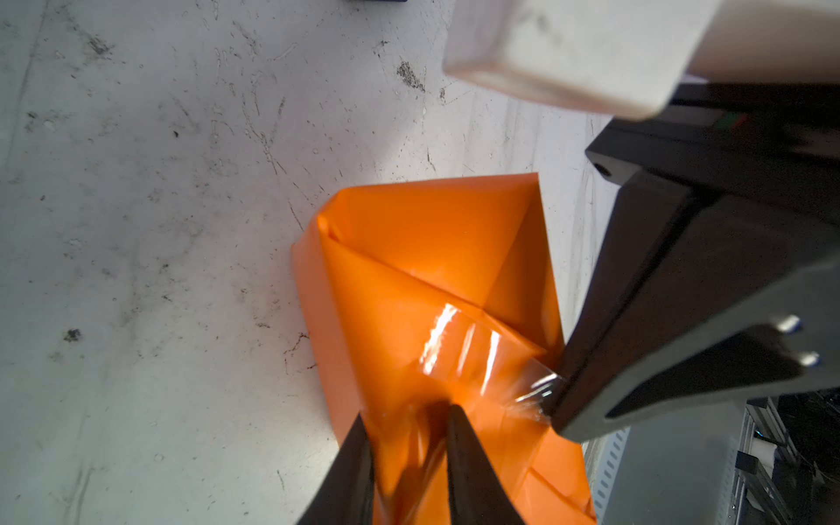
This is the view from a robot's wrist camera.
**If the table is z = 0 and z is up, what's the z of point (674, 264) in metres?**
0.174 metres

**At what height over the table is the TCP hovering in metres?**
0.123 metres

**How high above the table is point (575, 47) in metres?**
0.186 metres

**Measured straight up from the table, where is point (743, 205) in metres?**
0.186 metres

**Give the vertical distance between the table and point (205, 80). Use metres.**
0.000 metres

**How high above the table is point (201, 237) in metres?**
0.000 metres

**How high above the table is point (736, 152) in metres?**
0.183 metres

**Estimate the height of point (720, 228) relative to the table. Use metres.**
0.182 metres

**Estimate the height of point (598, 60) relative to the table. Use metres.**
0.187 metres

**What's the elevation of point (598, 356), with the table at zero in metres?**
0.155 metres

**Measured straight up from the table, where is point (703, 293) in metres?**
0.180 metres

